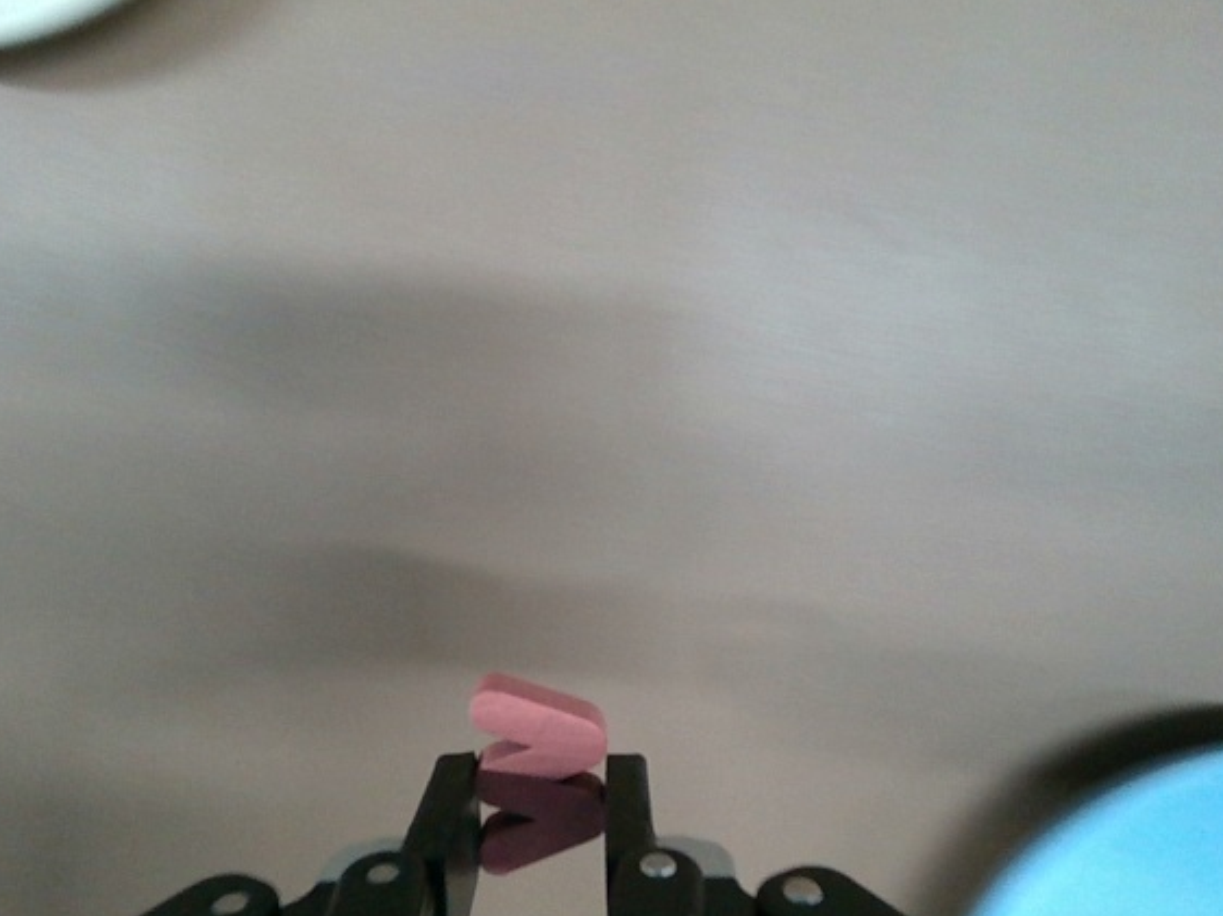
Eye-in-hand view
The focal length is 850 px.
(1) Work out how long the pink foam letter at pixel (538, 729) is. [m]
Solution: 0.023 m
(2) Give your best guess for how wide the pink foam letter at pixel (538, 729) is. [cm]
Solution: 1.5 cm
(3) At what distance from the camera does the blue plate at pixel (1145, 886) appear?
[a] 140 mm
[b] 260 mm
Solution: [b]
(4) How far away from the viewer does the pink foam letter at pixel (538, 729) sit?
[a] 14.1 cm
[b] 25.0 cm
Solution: [a]
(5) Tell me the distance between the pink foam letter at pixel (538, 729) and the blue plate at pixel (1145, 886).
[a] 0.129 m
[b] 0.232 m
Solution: [b]
